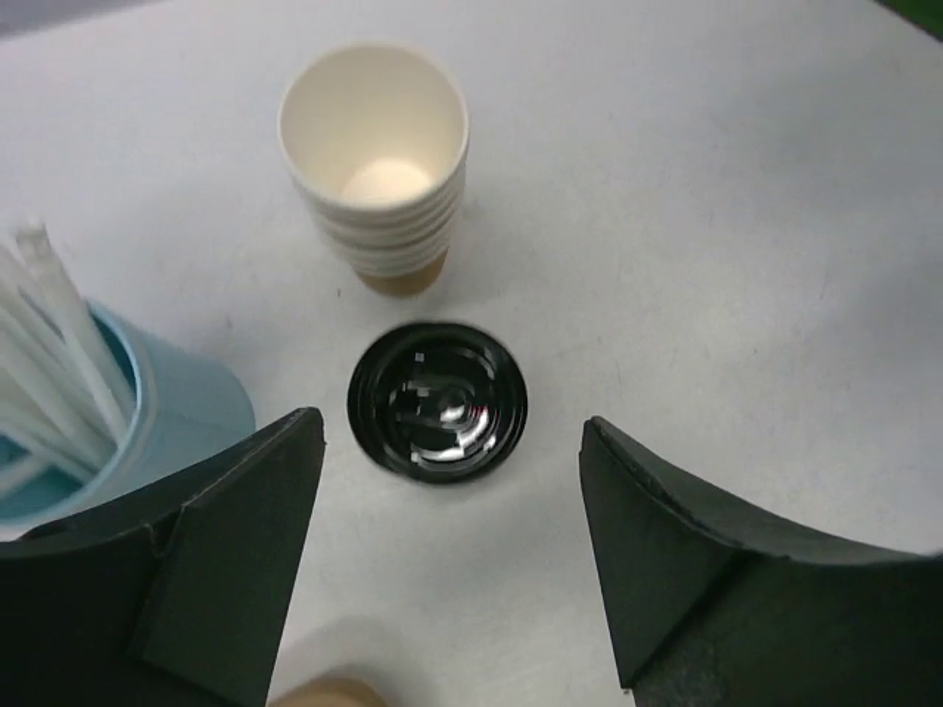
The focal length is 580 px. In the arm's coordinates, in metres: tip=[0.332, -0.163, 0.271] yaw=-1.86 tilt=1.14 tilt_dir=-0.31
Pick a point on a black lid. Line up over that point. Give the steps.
Black lid: at (436, 396)
Where the gripper would land: (448, 468)
Gap right in the picture ≈ -0.007 m
Gap up in the picture ≈ 0.040 m
Picture right, in the arm's axes = (cos(yaw), sin(yaw)) = (cos(-1.86), sin(-1.86)) = (-0.285, -0.958)
Picture up, in the arm's axes = (-sin(yaw), cos(yaw)) = (0.958, -0.285)
Move = gap right × picture right + gap up × picture up = -0.007 × (-0.285, -0.958) + 0.040 × (0.958, -0.285) = (0.040, -0.005) m
New position = tip + move = (0.332, -0.163) + (0.040, -0.005) = (0.372, -0.168) m
Distance to move = √(0.040² + (-0.005)²) = 0.040 m
Lined up before moving (within 0.02 m)? 0.040 ≥ 0.02, so no
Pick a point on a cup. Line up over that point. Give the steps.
Cup: at (374, 117)
Where the gripper would land: (448, 468)
Gap right in the picture ≈ -0.040 m
Gap up in the picture ≈ 0.171 m
Picture right, in the arm's axes = (cos(yaw), sin(yaw)) = (cos(-1.86), sin(-1.86)) = (-0.285, -0.958)
Picture up, in the arm's axes = (-sin(yaw), cos(yaw)) = (0.958, -0.285)
Move = gap right × picture right + gap up × picture up = -0.040 × (-0.285, -0.958) + 0.171 × (0.958, -0.285) = (0.175, -0.010) m
New position = tip + move = (0.332, -0.163) + (0.175, -0.010) = (0.507, -0.173) m
Distance to move = √(0.175² + (-0.010)²) = 0.175 m
Lined up before moving (within 0.02 m)? 0.175 ≥ 0.02, so no
